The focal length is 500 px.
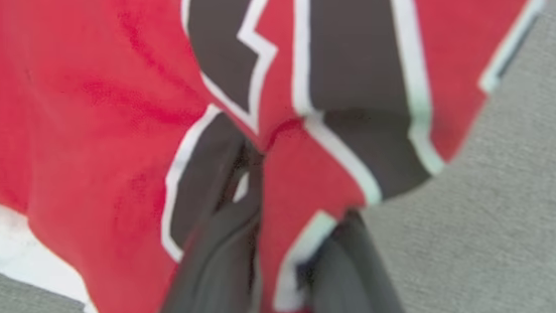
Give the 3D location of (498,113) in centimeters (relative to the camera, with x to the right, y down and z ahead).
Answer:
(10.7, -2.1, 24.2)

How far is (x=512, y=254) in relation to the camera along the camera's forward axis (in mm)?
247

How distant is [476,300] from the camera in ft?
0.808

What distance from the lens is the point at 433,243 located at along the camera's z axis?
240mm

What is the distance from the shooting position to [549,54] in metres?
0.247

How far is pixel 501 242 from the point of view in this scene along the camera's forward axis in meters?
0.246

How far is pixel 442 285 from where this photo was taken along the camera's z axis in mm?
243

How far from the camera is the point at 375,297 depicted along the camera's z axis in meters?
0.069

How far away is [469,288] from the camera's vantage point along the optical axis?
0.245m

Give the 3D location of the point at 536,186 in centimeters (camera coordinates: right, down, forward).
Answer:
(12.8, 1.5, 24.8)

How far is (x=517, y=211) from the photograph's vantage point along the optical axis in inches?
9.71
